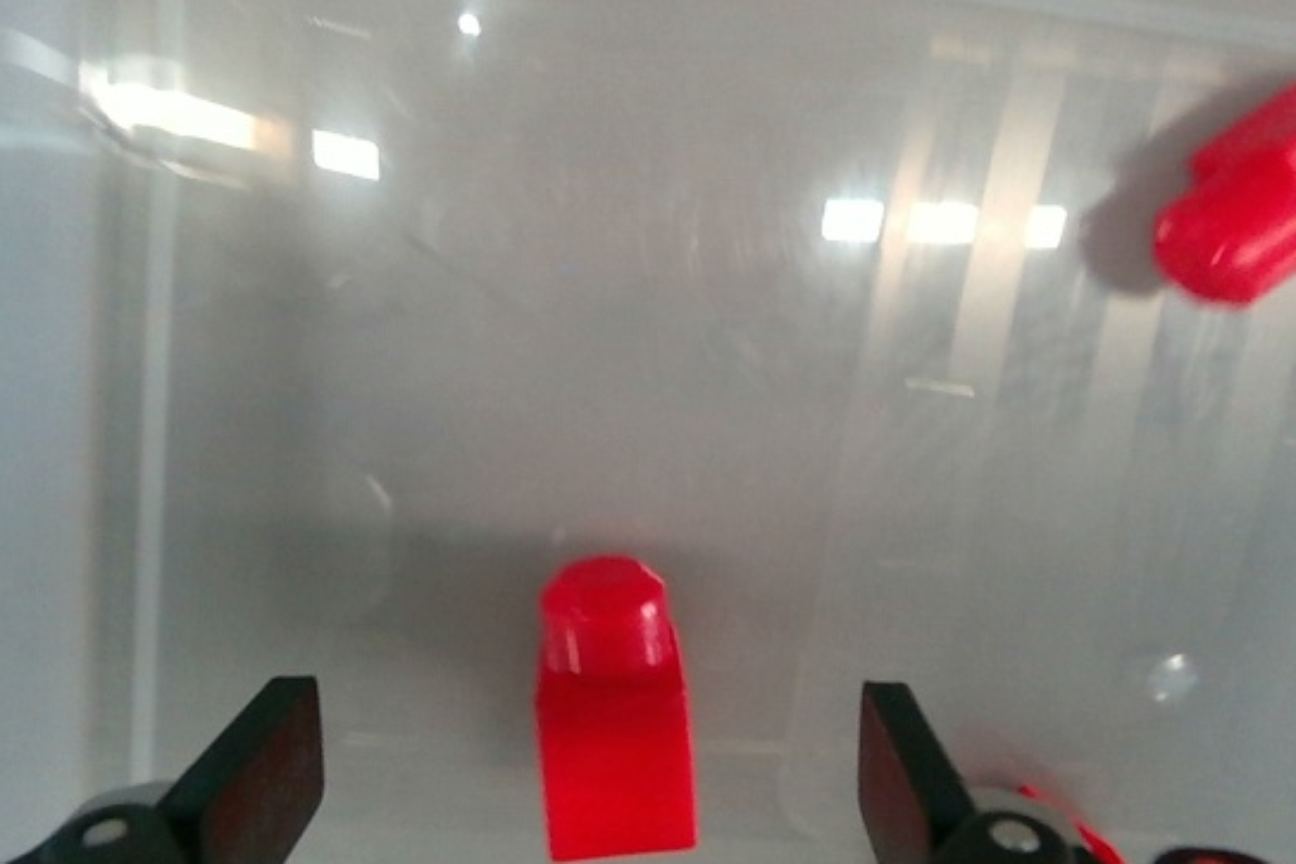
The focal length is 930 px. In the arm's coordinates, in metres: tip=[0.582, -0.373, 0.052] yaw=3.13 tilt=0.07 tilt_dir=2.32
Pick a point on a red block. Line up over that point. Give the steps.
Red block: pixel (611, 698)
Going straight down, the gripper lands at: (591, 682)
Gap right in the picture ≈ 0.003 m
Gap up in the picture ≈ -0.003 m
Picture right, in the arm's axes = (cos(yaw), sin(yaw)) = (cos(3.13), sin(3.13)) = (-1.000, 0.012)
Picture up, in the arm's axes = (-sin(yaw), cos(yaw)) = (-0.012, -1.000)
Move = gap right · picture right + gap up · picture up = 0.003 · (-1.000, 0.012) + (-0.003) · (-0.012, -1.000) = (-0.003, 0.003) m
Goal = tip + move = (0.582, -0.373) + (-0.003, 0.003) = (0.579, -0.370) m
Length of the move = √((-0.003)² + 0.003²) = 0.004 m
Lined up before moving (within 0.02 m)? 0.004 < 0.02, so yes
